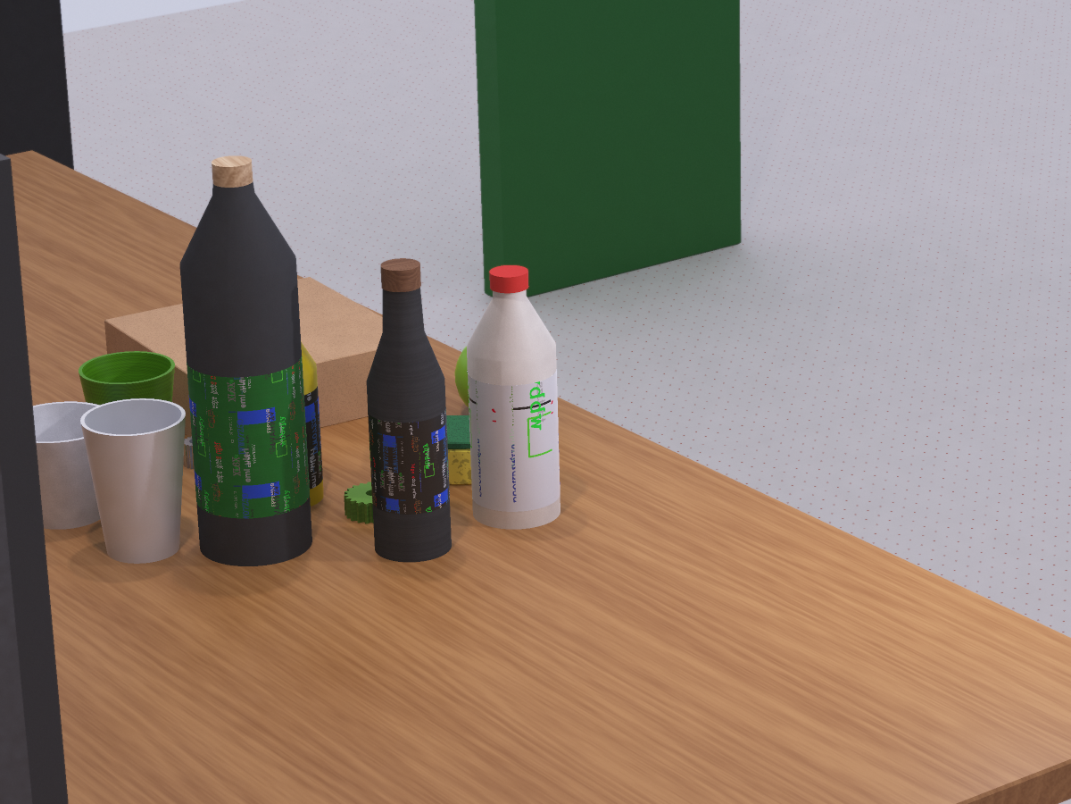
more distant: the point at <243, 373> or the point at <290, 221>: The point at <290, 221>.
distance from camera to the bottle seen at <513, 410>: 8.1ft.
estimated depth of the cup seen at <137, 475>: 8.0ft.
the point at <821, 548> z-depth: 8.0ft.
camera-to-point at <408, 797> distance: 6.9ft.
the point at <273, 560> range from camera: 8.0ft.
